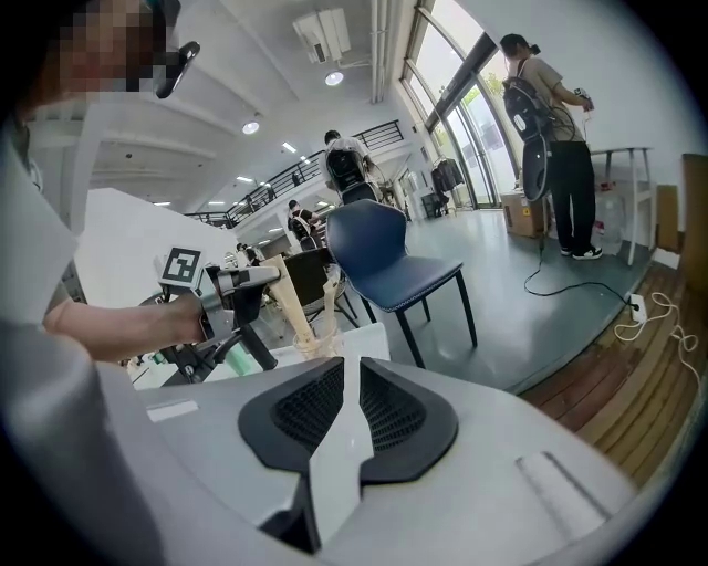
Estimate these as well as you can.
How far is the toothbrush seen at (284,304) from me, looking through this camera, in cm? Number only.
28.5

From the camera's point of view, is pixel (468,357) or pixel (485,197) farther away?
pixel (485,197)

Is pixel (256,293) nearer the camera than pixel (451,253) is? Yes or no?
Yes

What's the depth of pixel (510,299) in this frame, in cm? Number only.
80.9

